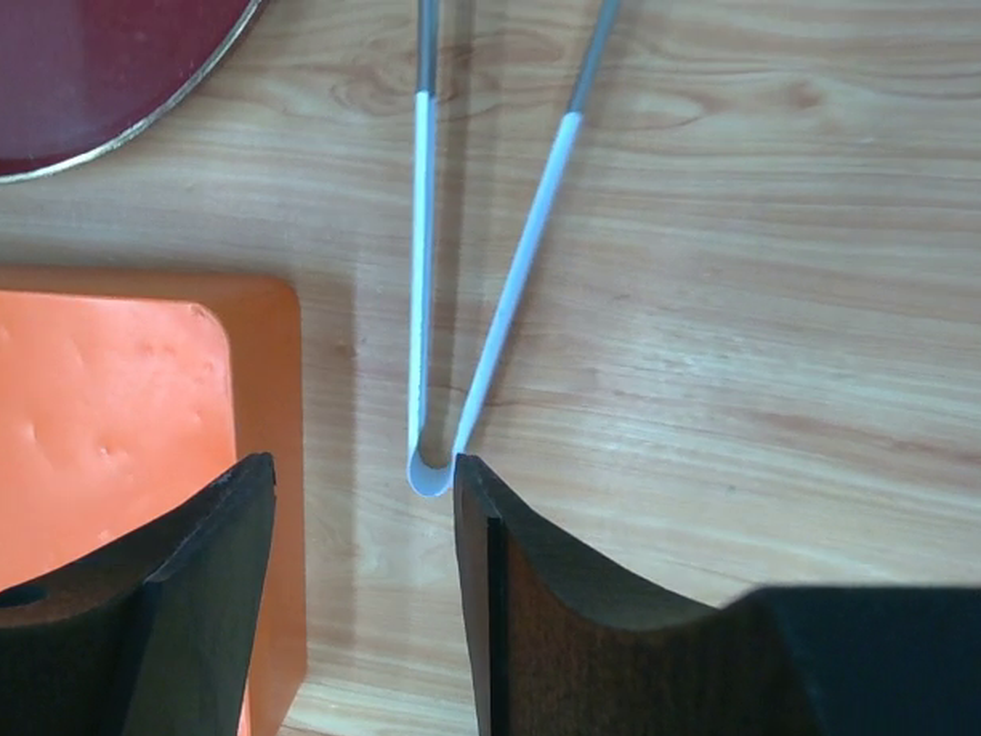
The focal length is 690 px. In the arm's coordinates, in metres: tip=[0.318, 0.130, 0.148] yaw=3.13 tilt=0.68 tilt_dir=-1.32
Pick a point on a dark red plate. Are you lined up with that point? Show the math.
Dark red plate: pixel (12, 87)
Going straight down, the gripper lands at: (442, 360)
Gap right in the picture: about -0.175 m
Gap up in the picture: about 0.108 m
Picture right, in the arm's axes = (cos(yaw), sin(yaw)) = (cos(3.13), sin(3.13)) = (-1.000, 0.012)
Picture up, in the arm's axes = (-sin(yaw), cos(yaw)) = (-0.012, -1.000)
Move = gap right * picture right + gap up * picture up = -0.175 * (-1.000, 0.012) + 0.108 * (-0.012, -1.000) = (0.174, -0.110) m
Target = tip + move = (0.318, 0.130) + (0.174, -0.110) = (0.492, 0.020) m
Distance to move = sqrt(0.174^2 + (-0.110)^2) = 0.206 m
Lined up (within 0.02 m)? 0.206 >= 0.02, so no
